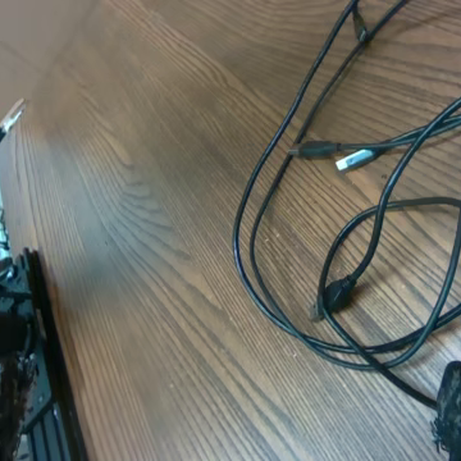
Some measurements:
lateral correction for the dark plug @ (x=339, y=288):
Right
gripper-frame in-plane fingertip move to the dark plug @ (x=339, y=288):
Right 6.8 cm, down 8.4 cm
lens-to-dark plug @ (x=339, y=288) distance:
28.3 cm
